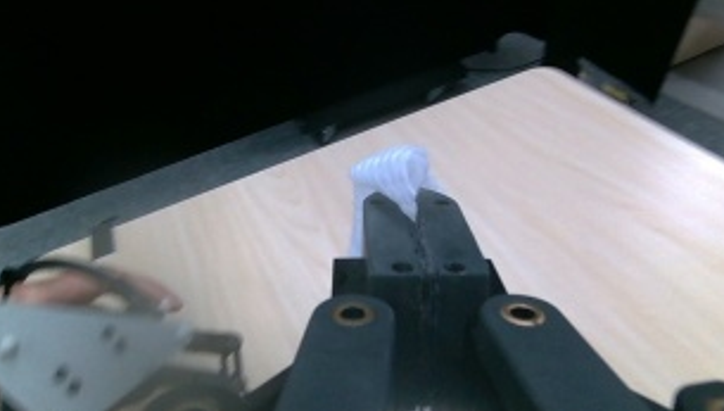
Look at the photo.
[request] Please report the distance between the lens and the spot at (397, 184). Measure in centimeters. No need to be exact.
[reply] ~13 centimeters
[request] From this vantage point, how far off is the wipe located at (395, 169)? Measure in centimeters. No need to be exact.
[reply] ~14 centimeters
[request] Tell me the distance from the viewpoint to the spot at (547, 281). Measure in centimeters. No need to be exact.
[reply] ~39 centimeters
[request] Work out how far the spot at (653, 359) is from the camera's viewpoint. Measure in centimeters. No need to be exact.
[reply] ~33 centimeters
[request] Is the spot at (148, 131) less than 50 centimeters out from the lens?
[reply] No
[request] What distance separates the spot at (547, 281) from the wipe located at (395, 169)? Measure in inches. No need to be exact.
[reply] ~11 inches
